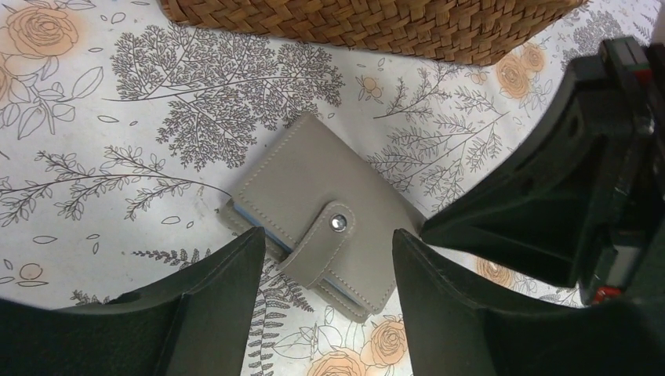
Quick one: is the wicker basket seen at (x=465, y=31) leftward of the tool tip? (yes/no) no
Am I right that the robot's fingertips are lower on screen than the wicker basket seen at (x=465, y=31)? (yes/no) yes
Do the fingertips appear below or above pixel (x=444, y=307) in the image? above
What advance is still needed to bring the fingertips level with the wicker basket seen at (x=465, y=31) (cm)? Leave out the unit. 14.5
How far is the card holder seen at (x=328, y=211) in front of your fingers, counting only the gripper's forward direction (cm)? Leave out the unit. 2.5
